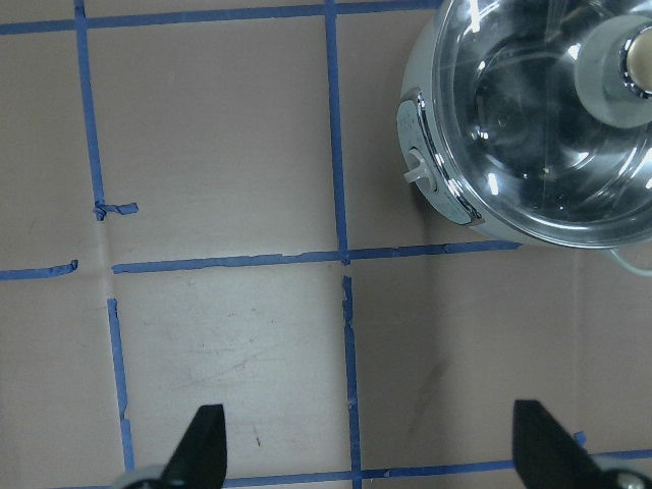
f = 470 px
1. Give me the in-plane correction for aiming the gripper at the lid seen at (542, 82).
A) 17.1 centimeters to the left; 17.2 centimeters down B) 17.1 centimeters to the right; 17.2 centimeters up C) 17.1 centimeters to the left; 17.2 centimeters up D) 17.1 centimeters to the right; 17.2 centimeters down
B
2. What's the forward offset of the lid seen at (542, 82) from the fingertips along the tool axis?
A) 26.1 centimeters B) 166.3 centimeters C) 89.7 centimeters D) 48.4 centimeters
A
